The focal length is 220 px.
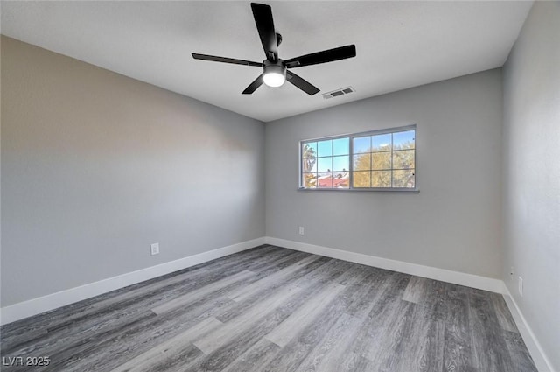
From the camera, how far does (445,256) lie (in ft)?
8.79

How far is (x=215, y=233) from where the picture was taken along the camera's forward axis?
3.58 metres

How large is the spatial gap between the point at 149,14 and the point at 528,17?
285 cm

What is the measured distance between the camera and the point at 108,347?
1.62m

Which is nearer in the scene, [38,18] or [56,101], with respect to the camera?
[38,18]

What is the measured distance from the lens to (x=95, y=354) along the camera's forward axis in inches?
61.2

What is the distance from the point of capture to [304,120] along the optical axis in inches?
156

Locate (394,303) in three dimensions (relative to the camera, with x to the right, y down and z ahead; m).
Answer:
(1.14, 1.17, 2.21)

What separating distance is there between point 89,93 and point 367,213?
12.2 ft

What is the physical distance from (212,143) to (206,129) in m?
0.23

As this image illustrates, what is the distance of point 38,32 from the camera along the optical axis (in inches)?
73.7

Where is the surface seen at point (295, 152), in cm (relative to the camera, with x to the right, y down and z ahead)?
(28, -62, 410)

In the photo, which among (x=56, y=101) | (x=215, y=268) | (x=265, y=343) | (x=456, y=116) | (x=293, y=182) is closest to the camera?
(x=265, y=343)

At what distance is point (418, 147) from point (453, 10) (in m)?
1.56

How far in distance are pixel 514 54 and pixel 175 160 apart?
384cm

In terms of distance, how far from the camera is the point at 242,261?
345cm

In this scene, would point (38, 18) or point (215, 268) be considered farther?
point (215, 268)

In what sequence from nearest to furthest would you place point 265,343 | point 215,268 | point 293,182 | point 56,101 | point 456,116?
point 265,343 → point 56,101 → point 456,116 → point 215,268 → point 293,182

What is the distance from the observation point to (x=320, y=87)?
116 inches

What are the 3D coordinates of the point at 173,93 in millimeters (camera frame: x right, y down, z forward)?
(-1473, -1285, 3059)

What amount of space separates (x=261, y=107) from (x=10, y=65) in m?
2.68

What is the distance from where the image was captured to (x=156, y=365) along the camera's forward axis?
145 cm

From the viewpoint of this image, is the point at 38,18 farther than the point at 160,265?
No
